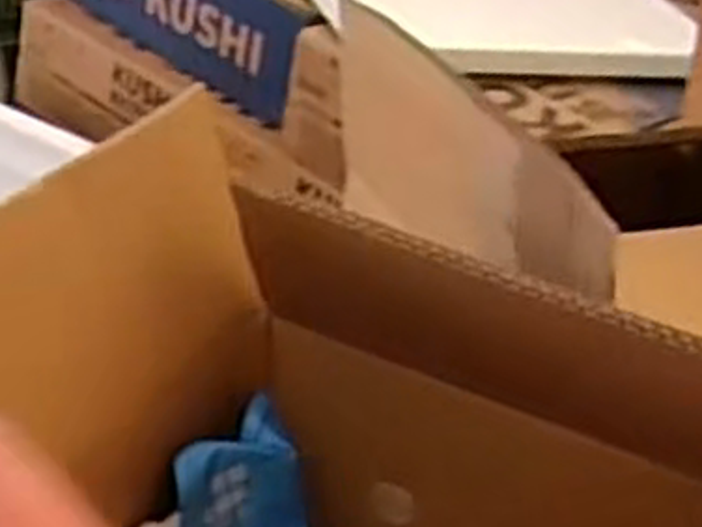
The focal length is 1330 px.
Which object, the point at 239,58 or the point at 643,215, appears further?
the point at 239,58

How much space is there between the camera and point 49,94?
1364mm

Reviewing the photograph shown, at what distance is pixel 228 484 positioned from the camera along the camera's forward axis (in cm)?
62.6

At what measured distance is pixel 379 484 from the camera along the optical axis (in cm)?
68.5

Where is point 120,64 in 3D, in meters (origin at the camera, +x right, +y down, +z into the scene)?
(-0.228, -0.197, 1.292)

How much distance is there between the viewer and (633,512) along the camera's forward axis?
23.45 inches

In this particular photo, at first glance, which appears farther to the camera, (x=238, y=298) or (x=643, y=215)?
(x=643, y=215)

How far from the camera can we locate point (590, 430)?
0.585 metres

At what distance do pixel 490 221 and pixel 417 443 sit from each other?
114mm

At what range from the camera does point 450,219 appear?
2.249ft

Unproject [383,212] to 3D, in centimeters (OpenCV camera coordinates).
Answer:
(1.8, -2.9, 75.3)

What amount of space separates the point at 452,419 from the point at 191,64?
69.8 cm

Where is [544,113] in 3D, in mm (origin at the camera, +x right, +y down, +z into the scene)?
(147, -116, 1044)

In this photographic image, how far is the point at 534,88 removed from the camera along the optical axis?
1096mm

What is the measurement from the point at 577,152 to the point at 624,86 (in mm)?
191

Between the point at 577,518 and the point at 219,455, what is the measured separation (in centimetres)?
16.3

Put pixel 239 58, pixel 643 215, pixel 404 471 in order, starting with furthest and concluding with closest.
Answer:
pixel 239 58 > pixel 643 215 > pixel 404 471

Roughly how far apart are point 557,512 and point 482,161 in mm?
163

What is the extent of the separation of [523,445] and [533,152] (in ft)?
0.441

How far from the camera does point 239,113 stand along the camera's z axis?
1.215 m

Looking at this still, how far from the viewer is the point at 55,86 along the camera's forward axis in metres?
1.357

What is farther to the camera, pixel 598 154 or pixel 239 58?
pixel 239 58

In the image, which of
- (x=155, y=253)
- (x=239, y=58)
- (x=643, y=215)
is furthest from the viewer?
(x=239, y=58)
